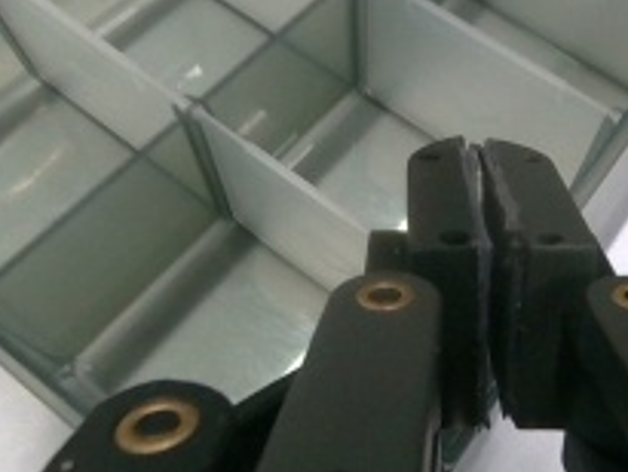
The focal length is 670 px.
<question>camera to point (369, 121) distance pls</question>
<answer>Around 0.172 metres.</answer>
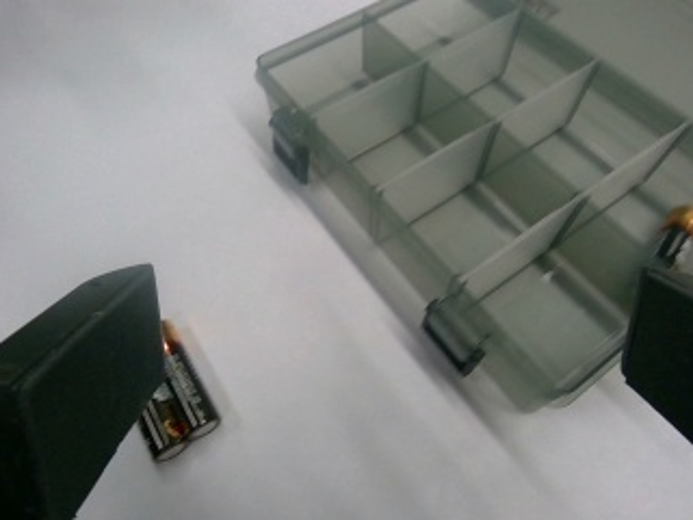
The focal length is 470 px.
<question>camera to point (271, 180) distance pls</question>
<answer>Around 0.243 metres.</answer>
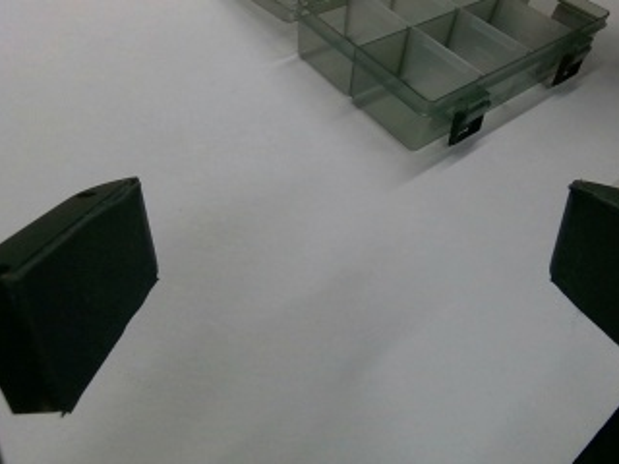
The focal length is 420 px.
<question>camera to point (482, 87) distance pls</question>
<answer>Around 0.247 metres.</answer>
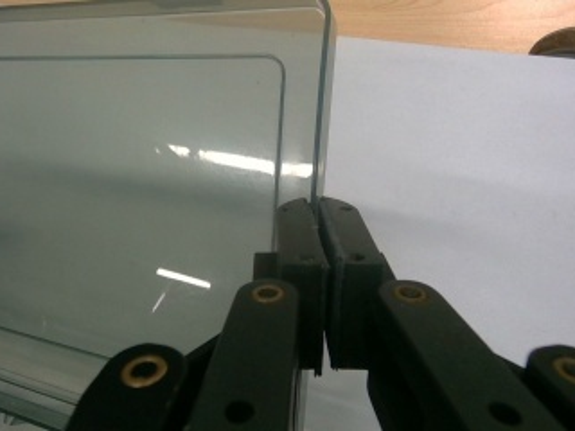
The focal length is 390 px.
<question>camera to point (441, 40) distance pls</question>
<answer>Around 0.226 metres.</answer>
